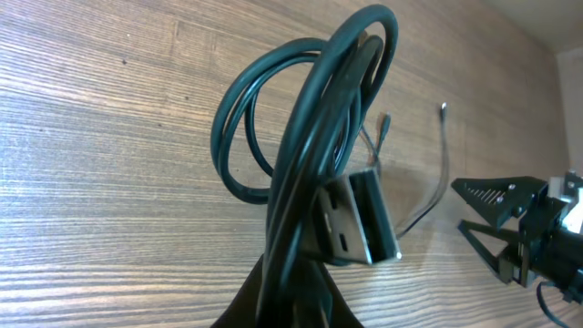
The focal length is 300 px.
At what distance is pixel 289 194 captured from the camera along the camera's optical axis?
0.233ft

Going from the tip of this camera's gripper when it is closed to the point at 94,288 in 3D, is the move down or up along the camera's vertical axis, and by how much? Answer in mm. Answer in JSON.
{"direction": "down", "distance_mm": 58}

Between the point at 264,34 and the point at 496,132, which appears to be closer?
the point at 264,34

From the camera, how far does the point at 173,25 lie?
273mm

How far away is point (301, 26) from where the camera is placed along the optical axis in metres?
0.350

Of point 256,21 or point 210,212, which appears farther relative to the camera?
point 256,21

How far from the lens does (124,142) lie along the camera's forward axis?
0.788 ft

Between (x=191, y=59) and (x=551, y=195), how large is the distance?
1.302ft

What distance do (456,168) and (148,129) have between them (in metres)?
0.456

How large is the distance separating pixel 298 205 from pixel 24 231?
23.1cm

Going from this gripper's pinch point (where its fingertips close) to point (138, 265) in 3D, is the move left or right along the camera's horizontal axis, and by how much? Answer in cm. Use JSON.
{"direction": "left", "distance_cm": 12.2}

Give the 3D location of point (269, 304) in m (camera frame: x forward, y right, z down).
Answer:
(0.068, -0.005, 0.032)

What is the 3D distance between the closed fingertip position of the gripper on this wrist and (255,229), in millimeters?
199

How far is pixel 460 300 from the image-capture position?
17.46 inches

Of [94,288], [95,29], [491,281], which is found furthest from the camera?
[491,281]

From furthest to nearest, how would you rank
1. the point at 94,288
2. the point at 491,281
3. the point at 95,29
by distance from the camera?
the point at 491,281 → the point at 95,29 → the point at 94,288

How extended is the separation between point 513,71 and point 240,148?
2.182ft

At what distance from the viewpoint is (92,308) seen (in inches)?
8.50

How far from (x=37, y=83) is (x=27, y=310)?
0.160 m

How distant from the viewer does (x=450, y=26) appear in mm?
527

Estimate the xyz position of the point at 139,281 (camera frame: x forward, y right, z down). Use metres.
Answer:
(0.233, -0.121, 0.093)

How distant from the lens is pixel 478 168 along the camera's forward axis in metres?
0.516

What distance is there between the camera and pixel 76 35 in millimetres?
232

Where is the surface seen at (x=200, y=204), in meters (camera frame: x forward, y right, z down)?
(0.266, -0.082, 0.036)

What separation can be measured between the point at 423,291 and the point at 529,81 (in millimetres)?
588

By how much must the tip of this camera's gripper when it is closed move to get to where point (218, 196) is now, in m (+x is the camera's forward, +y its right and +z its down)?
(0.179, -0.068, -0.004)
